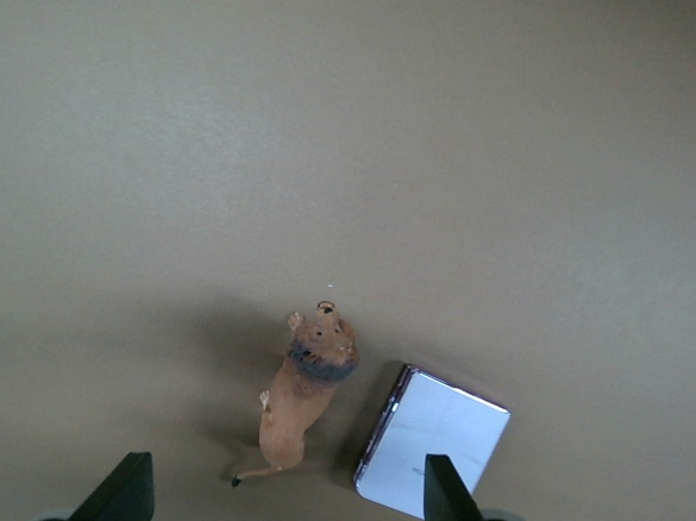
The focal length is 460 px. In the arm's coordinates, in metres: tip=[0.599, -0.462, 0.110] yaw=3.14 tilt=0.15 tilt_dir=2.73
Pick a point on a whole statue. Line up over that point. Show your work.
Whole statue: pixel (305, 397)
Where the gripper would land: (279, 393)
Offset right in the image ~ 0.012 m
Offset up in the image ~ 0.000 m
Image right, in the arm's axes = (cos(yaw), sin(yaw)) = (cos(3.14), sin(3.14)) = (-1.000, 0.002)
Image up, in the arm's axes = (-sin(yaw), cos(yaw)) = (-0.002, -1.000)
Move = offset right * image right + offset up * image up = 0.012 * (-1.000, 0.002) + 0.000 * (-0.002, -1.000) = (-0.012, 0.000) m
Target = tip + move = (0.599, -0.462) + (-0.012, 0.000) = (0.587, -0.462) m
Length of the move = sqrt((-0.012)**2 + 0.000**2) = 0.012 m
Already lined up (within 0.02 m)? 0.012 < 0.02, so yes
